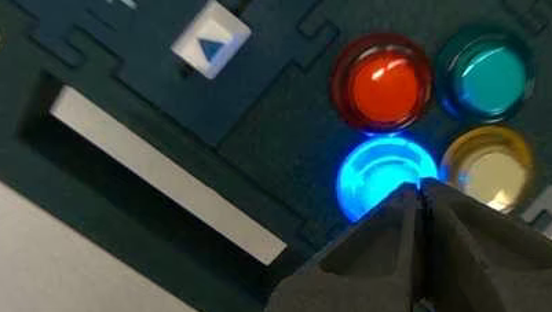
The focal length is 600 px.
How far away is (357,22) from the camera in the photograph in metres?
0.178

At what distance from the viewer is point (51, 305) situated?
0.989ft

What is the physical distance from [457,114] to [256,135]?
0.210 feet

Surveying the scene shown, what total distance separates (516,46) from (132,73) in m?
0.117

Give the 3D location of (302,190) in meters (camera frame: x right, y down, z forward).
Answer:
(0.009, 0.011, 0.196)

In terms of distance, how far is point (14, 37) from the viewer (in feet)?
0.598

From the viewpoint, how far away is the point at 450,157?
0.624ft

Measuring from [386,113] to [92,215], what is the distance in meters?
0.096

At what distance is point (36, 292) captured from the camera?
29.9cm

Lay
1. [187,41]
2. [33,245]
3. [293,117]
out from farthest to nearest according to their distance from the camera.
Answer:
[33,245] > [293,117] > [187,41]

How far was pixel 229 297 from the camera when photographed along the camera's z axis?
207 millimetres

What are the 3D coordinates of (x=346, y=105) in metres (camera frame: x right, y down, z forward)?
(0.022, -0.016, 0.181)

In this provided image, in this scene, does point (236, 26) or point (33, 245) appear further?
point (33, 245)

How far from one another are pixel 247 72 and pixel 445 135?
0.066 metres

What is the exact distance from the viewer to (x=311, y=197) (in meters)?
0.197

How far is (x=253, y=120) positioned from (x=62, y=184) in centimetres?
6.1

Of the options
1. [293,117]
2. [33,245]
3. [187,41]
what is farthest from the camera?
[33,245]

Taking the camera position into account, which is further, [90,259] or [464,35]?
[90,259]

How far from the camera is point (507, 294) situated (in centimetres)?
7.9

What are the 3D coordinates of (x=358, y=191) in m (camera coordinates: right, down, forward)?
(0.027, 0.011, 0.189)

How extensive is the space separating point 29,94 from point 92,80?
18 mm

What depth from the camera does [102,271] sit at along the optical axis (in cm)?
29.6

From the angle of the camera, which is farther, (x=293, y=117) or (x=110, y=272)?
(x=110, y=272)
